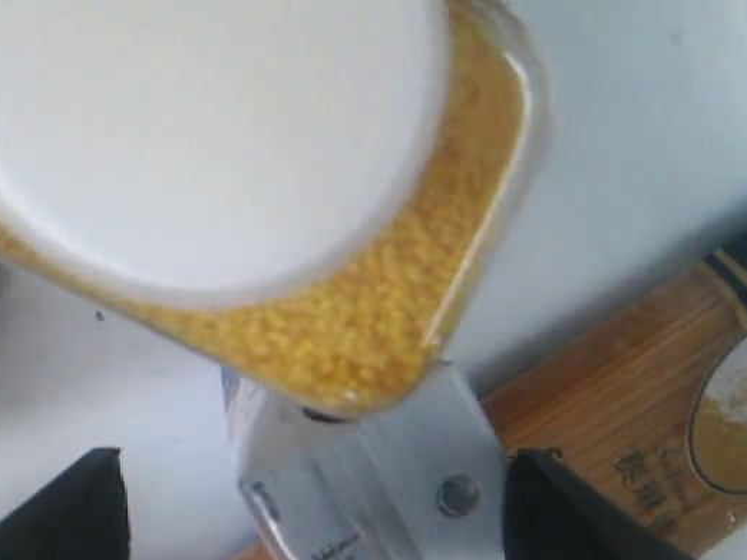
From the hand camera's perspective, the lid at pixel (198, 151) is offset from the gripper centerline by 6 centimeters up.
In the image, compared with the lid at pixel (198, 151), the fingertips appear lower.
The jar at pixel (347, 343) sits 5 centimeters from the gripper's fingertips.
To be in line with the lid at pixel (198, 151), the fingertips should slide 1 centimeter to the left.
